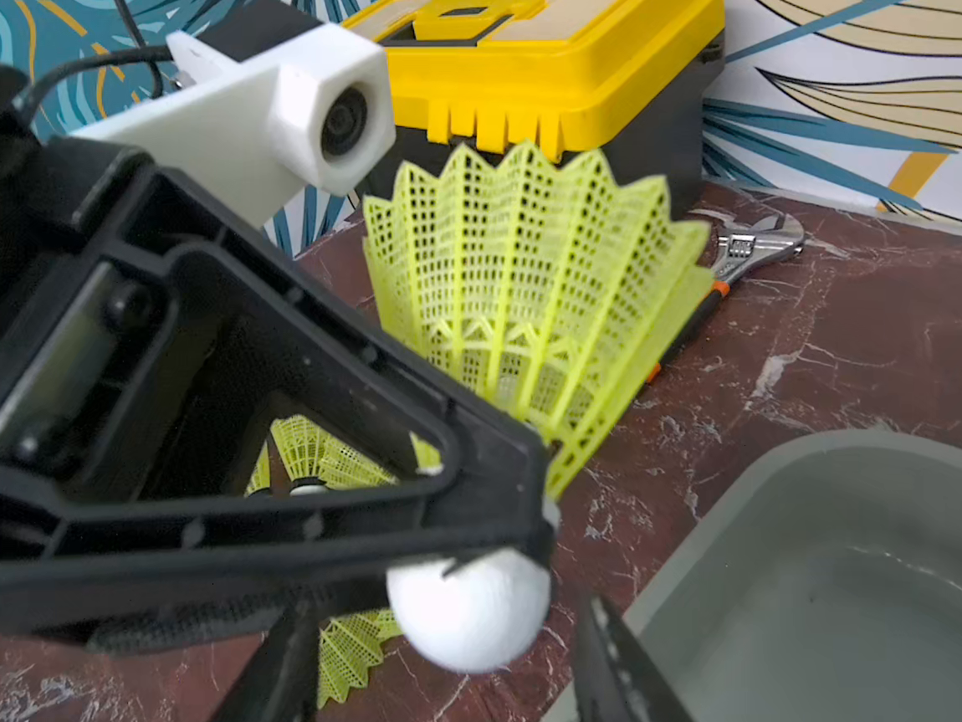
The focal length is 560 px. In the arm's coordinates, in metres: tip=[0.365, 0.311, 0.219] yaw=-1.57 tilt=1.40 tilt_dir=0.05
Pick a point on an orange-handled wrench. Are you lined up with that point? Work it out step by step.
Orange-handled wrench: pixel (749, 248)
Going straight down, the gripper lands at: (446, 621)
Offset right in the picture ≈ 0.175 m
Offset up in the picture ≈ 0.303 m
Picture right, in the arm's axes = (cos(yaw), sin(yaw)) = (cos(-1.57), sin(-1.57)) = (0.001, -1.000)
Picture up, in the arm's axes = (-sin(yaw), cos(yaw)) = (1.000, 0.001)
Move = offset right × picture right + offset up × picture up = 0.175 × (0.001, -1.000) + 0.303 × (1.000, 0.001) = (0.303, -0.175) m
Goal = tip + move = (0.365, 0.311) + (0.303, -0.175) = (0.668, 0.136) m
Length of the move = √(0.303² + (-0.175)²) = 0.350 m
Lined up (within 0.02 m)? 0.350 ≥ 0.02, so no
